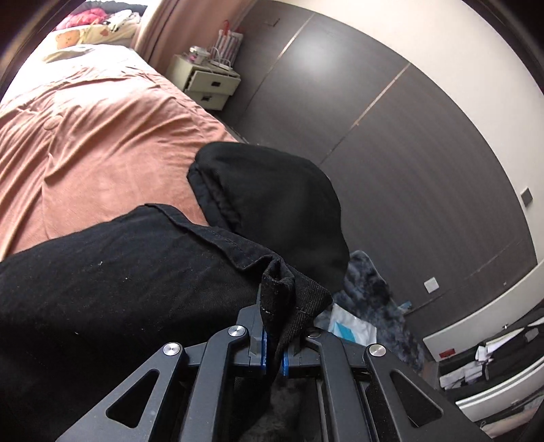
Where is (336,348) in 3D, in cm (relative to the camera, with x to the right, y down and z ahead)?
(2.4, 4.2, 6.9)

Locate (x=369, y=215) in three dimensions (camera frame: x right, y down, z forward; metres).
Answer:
(0.542, -0.120, 1.091)

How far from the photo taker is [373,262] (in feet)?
3.848

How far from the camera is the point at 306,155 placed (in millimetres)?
1177

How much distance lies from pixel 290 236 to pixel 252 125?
1277 millimetres

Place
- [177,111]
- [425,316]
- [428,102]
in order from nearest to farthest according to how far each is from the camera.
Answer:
[177,111]
[428,102]
[425,316]

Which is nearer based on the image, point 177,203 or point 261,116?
point 177,203

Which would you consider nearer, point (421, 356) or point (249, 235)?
point (249, 235)

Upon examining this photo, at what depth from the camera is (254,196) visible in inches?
11.23

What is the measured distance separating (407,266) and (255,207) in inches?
44.81

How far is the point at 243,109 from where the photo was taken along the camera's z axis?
129.0 cm

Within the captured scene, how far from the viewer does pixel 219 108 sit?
1335mm

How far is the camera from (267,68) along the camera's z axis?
1067 millimetres

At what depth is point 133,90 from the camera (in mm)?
357

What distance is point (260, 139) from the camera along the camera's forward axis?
131.5 cm

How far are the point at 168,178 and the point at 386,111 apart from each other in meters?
1.061

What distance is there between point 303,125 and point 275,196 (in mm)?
1025

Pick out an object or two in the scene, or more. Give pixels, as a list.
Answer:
- black pants (118, 282)
